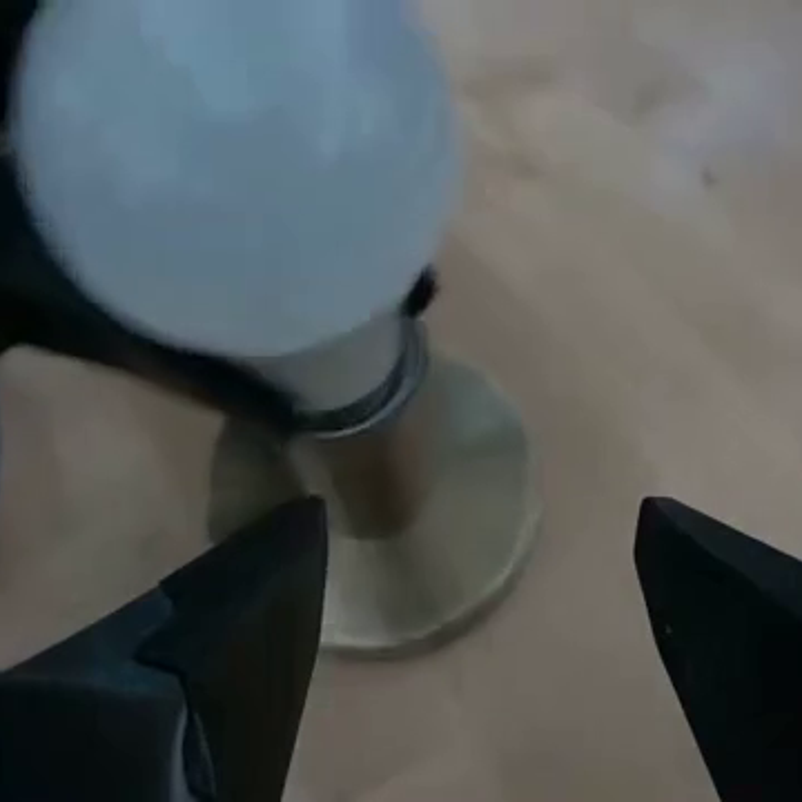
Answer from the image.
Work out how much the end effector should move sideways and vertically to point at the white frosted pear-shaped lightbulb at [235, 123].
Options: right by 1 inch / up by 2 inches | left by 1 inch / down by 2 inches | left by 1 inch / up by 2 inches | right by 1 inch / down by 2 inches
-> left by 1 inch / up by 2 inches
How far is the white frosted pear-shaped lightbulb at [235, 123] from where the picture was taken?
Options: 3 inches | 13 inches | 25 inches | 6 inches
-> 3 inches
